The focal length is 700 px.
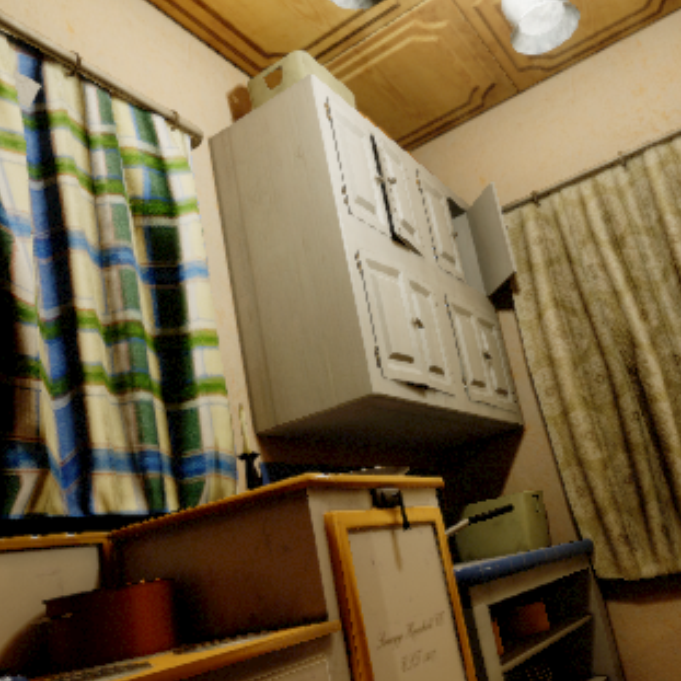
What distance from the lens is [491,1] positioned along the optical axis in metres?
2.90

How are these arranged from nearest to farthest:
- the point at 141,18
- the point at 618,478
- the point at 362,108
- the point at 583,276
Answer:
the point at 141,18
the point at 618,478
the point at 583,276
the point at 362,108

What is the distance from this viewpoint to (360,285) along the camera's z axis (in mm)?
2218

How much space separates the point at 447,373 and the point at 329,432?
19.2 inches

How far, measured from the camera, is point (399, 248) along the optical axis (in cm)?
258

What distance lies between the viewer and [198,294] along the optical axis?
6.89 ft

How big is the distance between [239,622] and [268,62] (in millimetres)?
2345

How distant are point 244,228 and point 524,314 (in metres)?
1.35

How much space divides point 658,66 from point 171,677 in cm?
318

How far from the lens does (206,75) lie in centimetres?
281

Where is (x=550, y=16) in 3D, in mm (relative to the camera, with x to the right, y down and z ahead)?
(650, -981, 2225)

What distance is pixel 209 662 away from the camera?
1.00m

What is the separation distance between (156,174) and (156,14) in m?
0.82

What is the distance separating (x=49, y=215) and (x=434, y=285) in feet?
4.65

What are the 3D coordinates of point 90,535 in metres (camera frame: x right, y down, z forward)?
(-0.57, 0.45, 1.60)

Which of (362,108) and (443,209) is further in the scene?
(362,108)

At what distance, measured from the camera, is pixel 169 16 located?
8.92 feet

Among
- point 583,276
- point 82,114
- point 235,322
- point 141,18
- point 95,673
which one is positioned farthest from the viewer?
point 583,276

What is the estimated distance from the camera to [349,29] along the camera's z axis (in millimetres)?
2920

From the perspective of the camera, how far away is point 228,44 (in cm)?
289

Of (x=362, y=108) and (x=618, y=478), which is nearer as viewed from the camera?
(x=618, y=478)

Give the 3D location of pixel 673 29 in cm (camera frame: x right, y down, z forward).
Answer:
(145, -133, 311)

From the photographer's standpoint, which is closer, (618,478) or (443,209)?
(618,478)
